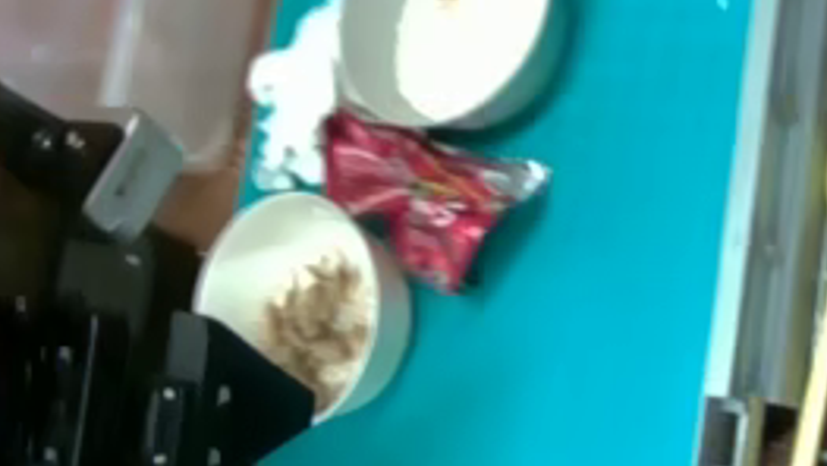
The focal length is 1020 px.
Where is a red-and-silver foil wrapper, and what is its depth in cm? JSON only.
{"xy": [441, 193], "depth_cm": 47.2}
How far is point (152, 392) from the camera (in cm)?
32.7
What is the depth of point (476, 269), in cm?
50.8
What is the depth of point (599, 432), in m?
0.46
